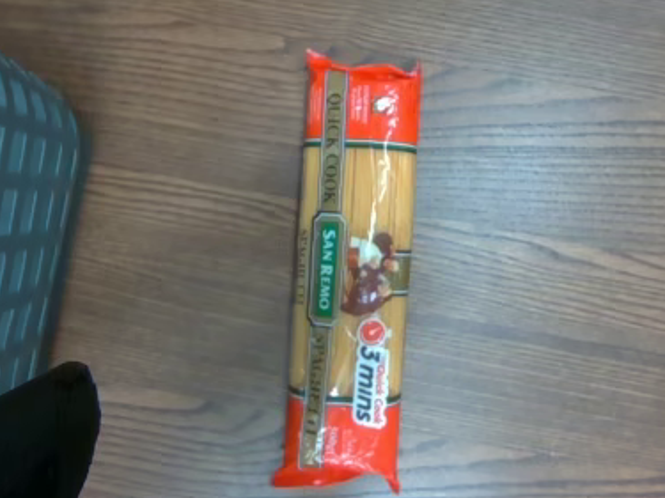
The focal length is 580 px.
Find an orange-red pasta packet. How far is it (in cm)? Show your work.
Position in the image: (362, 119)
Edges: (296, 269), (408, 275)
Size in pixels = √((408 - 296)² + (275 - 269)²) = 112 px
Actual size ≈ 8.1 cm
Distance from the camera = focal length × actual size / size in pixels = 580 × 8.1 / 112 = 41.9 cm
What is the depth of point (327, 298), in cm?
40.9
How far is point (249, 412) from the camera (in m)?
0.438
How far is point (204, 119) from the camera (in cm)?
44.7
